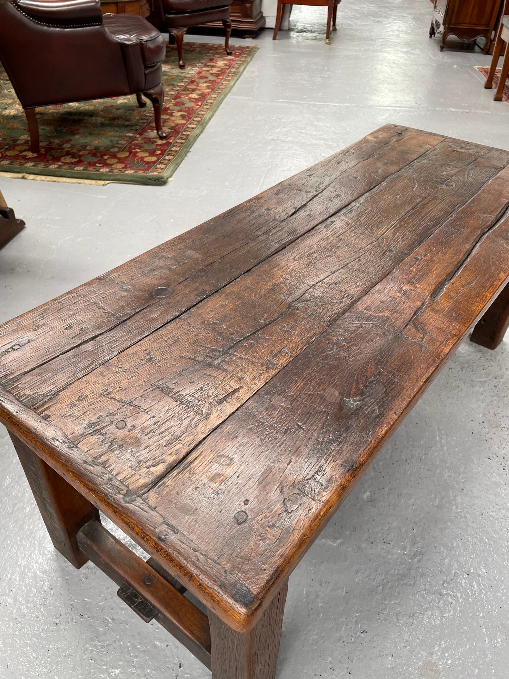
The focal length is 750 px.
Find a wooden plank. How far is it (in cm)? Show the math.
Position in the image: (148, 588)
Edge pixels: (83, 527), (209, 646)
Size in pixels = sqrt((209 - 83)^2 + (646 - 527)^2) = 173 px
Physical size ≈ 36.0 cm
Depth = focal length * physical size / size in pixels = 750 * 36.0 / 173 = 156.1 cm
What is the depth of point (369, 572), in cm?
177.4
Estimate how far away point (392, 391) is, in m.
1.45
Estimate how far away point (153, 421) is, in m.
1.37
